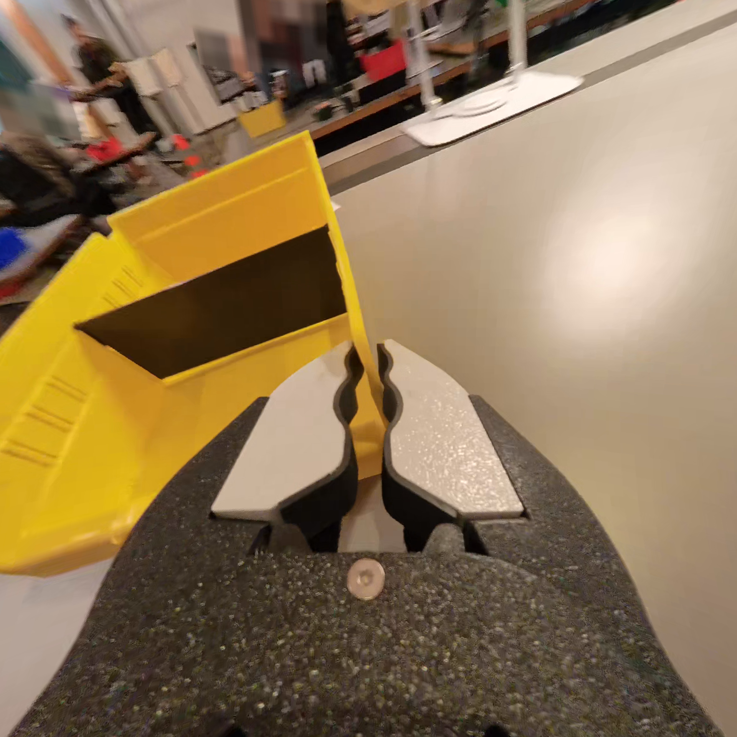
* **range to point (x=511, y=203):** 309 millimeters
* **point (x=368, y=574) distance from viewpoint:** 52 millimeters
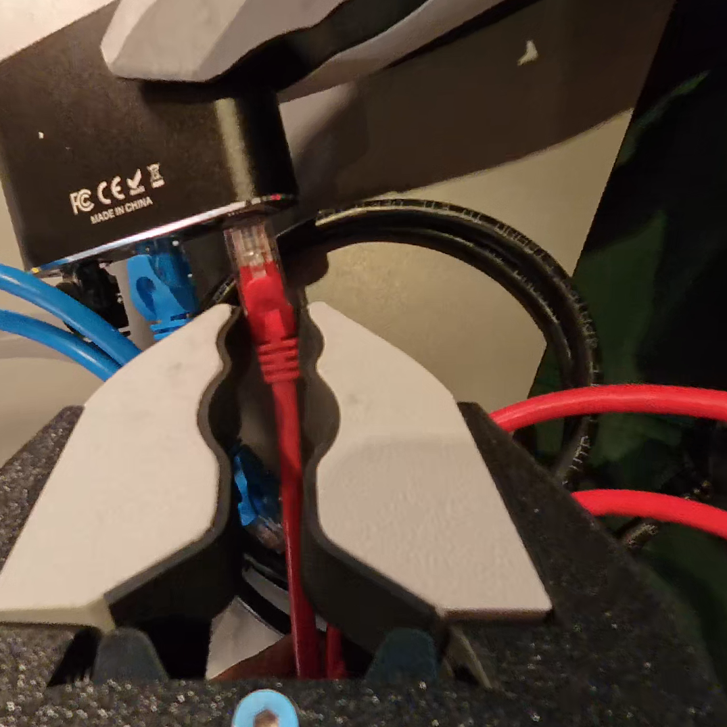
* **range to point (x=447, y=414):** 96 millimeters
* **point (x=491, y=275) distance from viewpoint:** 156 millimeters
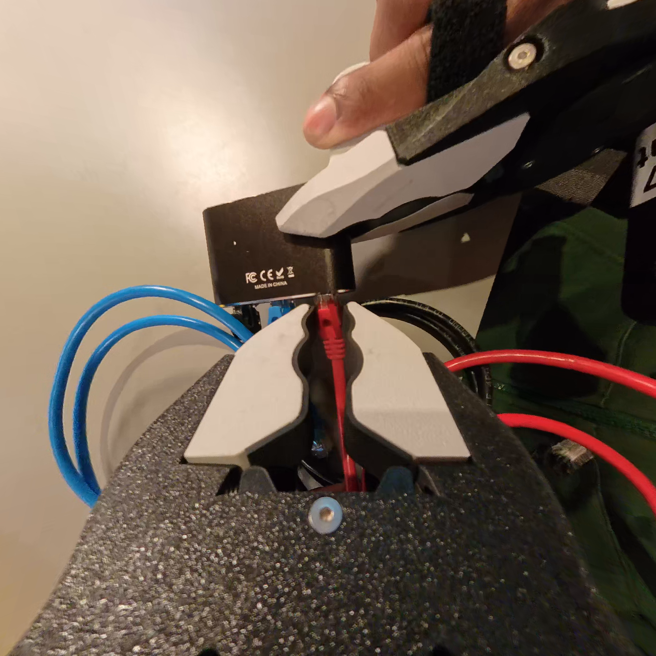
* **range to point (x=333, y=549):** 45 millimeters
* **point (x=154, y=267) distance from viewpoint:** 201 millimeters
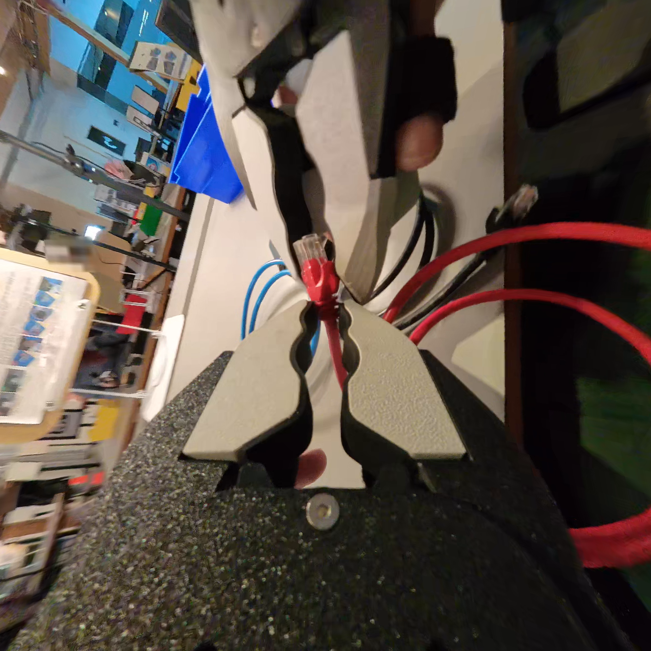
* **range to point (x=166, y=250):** 1705 millimeters
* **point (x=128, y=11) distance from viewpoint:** 4939 millimeters
